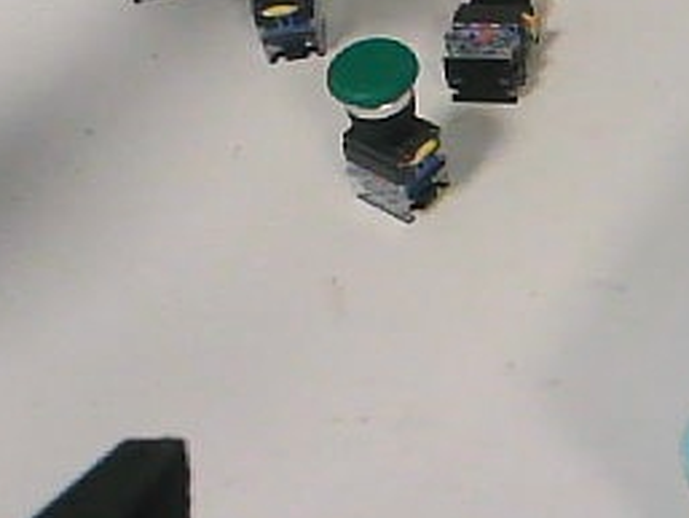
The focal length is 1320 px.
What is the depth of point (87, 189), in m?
0.622
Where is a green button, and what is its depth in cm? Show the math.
Position in the image: (376, 71)
Edge pixels: (328, 73), (416, 73)
Size in pixels = 416 - 328 = 88 px
Actual size ≈ 3.7 cm
Depth = focal length * actual size / size in pixels = 1320 * 3.7 / 88 = 55.5 cm
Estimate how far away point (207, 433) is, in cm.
52.2
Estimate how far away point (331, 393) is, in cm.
52.7
